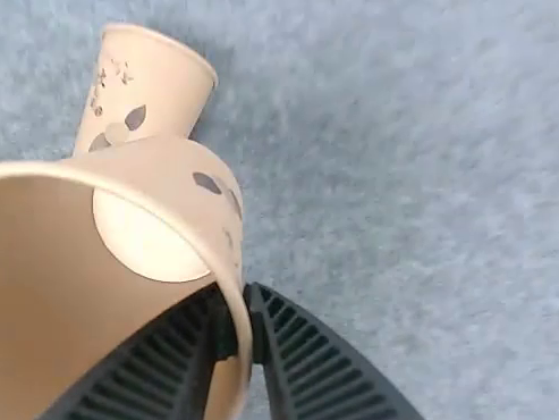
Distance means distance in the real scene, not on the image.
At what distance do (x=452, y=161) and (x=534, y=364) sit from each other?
0.496 ft

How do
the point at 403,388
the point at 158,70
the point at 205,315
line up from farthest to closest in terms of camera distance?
the point at 403,388 → the point at 158,70 → the point at 205,315

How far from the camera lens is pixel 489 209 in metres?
0.379

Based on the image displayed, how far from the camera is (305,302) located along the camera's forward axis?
1.113 ft

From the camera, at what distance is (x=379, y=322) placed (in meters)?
0.346

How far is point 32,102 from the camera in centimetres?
32.9

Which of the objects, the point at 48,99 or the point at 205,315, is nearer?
the point at 205,315

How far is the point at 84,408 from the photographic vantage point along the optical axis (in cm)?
8.7

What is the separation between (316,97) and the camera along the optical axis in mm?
370

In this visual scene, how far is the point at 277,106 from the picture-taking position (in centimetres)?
36.2

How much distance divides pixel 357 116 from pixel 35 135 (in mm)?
218

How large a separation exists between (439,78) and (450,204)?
9.7cm

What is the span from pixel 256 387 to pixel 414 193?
0.563 feet

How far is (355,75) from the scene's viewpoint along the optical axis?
0.379 meters

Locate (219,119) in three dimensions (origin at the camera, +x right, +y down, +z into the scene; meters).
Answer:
(-0.041, -0.062, 0.352)

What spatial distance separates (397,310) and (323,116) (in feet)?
0.472

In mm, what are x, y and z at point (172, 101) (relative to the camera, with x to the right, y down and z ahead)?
(-61, -61, 291)

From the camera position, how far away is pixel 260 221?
343mm

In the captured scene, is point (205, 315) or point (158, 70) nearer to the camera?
point (205, 315)

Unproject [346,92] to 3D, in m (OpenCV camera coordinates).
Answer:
(0.048, -0.085, 0.375)

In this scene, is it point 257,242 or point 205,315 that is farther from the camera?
point 257,242

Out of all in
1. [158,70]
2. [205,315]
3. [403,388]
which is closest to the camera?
[205,315]

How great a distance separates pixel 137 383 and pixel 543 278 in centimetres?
35.5
